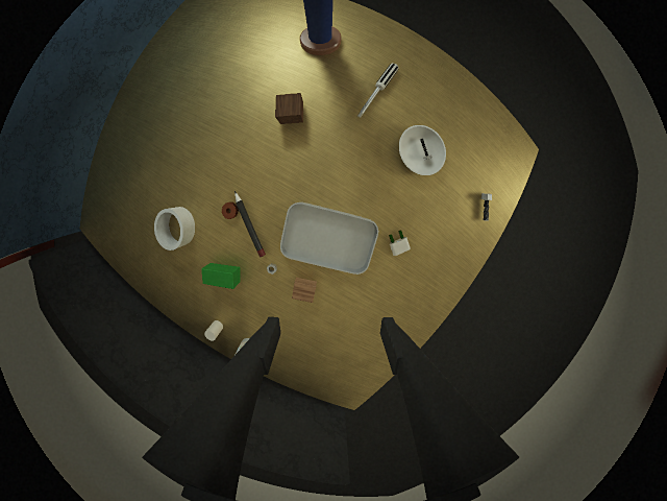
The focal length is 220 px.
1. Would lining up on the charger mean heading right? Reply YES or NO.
YES
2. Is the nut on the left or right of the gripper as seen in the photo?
left
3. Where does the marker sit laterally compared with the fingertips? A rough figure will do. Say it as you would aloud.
six inches to the left
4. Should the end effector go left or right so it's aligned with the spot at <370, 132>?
right
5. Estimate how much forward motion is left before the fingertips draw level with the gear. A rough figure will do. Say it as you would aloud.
twelve inches
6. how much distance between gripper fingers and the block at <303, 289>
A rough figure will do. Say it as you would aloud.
twelve inches
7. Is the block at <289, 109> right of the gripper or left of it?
left
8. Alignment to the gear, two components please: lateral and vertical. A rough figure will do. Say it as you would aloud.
eight inches to the left and two inches up
